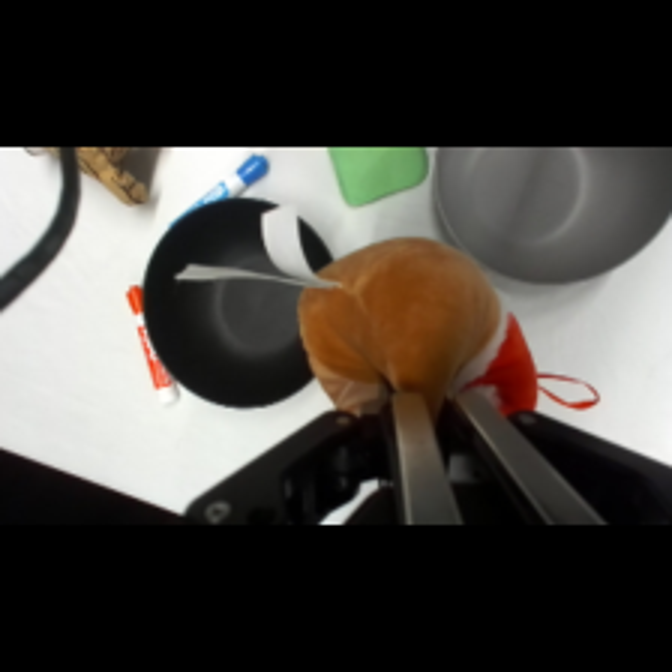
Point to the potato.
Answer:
(397, 331)

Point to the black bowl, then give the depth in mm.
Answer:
(226, 322), 368 mm

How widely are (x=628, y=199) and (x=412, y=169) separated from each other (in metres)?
0.172

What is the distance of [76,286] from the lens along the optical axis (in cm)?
38.5

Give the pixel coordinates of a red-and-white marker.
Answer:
[151,349]

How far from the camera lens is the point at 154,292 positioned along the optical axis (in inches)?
12.53

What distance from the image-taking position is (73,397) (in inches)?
15.81

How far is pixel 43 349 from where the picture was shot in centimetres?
39.9

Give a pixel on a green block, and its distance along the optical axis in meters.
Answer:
(379, 169), 0.320 meters

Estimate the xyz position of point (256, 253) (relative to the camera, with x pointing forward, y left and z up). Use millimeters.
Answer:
(352, 78, 85)

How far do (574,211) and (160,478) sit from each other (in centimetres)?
49.0

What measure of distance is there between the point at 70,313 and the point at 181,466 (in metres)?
0.204

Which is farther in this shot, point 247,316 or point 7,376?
point 7,376

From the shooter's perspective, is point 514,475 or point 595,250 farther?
point 595,250

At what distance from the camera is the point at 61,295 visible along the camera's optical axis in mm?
389

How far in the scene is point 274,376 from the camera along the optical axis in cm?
34.5

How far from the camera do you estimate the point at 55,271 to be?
1.267ft

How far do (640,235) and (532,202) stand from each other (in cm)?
8.6

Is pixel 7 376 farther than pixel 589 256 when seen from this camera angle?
Yes

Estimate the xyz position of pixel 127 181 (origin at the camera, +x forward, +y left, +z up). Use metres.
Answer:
(0.319, 0.185, 0.140)

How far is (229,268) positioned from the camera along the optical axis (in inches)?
13.96

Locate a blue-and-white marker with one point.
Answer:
(229, 184)

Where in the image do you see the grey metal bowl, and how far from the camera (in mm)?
(547,211), 318 mm
